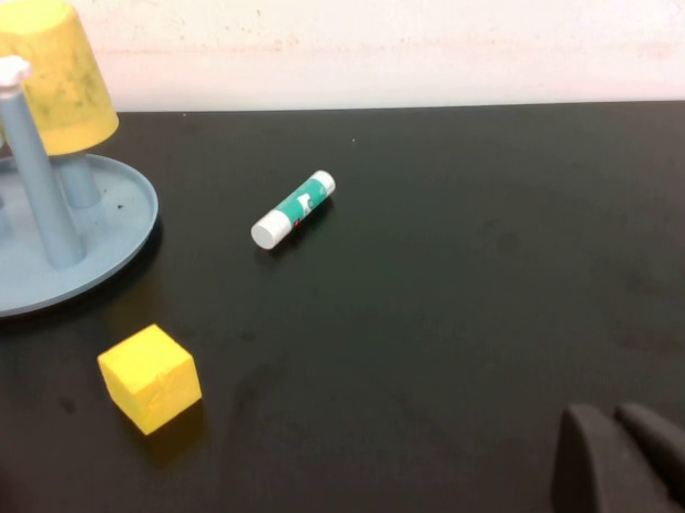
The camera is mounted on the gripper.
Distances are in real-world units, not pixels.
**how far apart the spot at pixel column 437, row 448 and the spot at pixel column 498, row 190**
~0.244 m

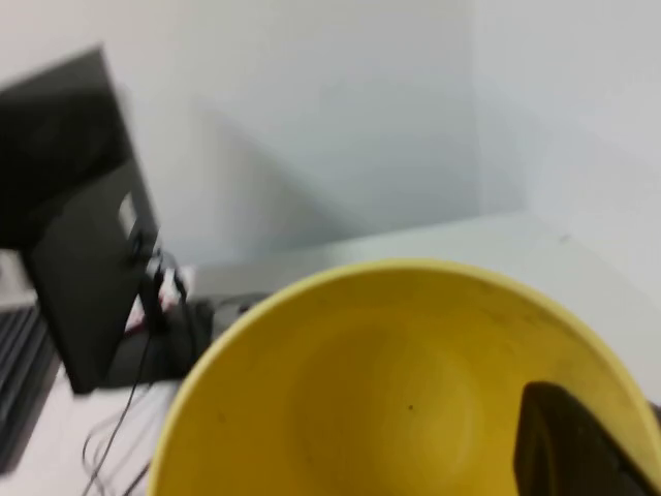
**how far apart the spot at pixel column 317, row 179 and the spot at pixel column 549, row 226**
~0.356 m

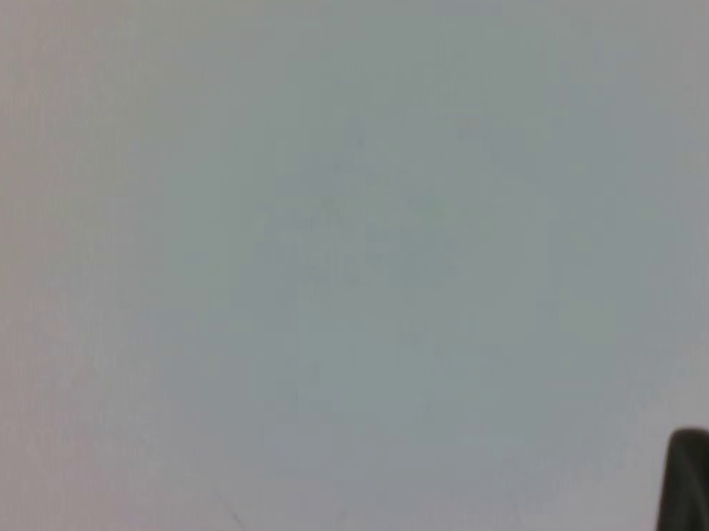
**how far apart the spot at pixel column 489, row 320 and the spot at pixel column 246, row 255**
~0.143 m

